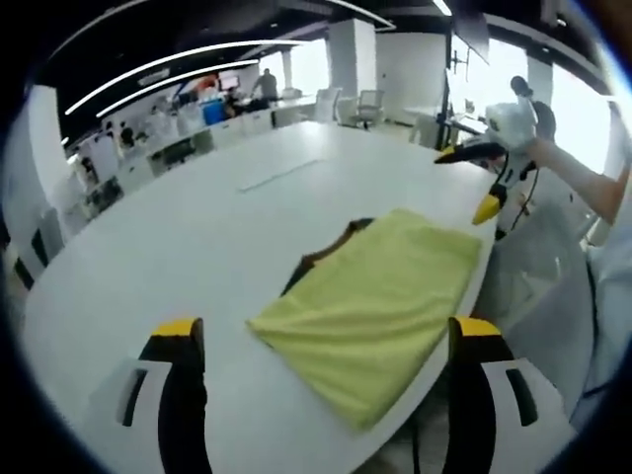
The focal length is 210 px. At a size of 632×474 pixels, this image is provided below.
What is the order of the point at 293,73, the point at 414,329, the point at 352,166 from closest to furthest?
the point at 414,329 → the point at 352,166 → the point at 293,73

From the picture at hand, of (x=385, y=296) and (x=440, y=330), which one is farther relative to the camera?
(x=385, y=296)

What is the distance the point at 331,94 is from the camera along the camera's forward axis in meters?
2.239

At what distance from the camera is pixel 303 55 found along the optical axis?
188.05 inches

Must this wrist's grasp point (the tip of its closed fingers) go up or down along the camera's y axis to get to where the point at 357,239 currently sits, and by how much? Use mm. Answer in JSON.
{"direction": "up", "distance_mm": 38}

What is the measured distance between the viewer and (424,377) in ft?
0.590

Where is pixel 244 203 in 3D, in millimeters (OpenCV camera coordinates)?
(-196, -70, 485)

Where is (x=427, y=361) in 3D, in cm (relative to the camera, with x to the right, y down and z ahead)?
(12.4, 15.6, 19.5)

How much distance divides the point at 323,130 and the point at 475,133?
75.1cm

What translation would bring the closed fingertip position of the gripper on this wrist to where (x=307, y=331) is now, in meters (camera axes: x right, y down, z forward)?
(-0.018, 0.071, 0.112)

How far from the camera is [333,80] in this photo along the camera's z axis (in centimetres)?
385.5

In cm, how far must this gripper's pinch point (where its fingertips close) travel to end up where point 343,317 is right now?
14.1

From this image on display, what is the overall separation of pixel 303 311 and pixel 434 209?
361 millimetres

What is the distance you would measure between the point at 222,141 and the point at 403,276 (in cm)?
240.0

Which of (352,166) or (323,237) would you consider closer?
(323,237)

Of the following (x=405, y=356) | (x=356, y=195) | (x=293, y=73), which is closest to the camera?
(x=405, y=356)

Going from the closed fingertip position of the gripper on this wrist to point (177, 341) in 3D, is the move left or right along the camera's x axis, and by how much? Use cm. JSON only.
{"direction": "left", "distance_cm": 6.2}

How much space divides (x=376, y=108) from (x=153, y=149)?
3.445 metres

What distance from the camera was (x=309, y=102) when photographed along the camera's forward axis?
279.1cm

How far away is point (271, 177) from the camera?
1.934ft

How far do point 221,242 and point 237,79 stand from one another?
5.491 metres

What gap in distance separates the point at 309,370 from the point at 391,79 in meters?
5.522

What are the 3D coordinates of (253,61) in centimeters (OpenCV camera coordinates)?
(-269.5, -647.6, 563.4)

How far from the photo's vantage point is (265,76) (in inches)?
151.82

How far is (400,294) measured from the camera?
0.272 m

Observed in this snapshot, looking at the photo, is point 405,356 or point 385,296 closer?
point 405,356

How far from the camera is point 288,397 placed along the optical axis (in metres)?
0.176
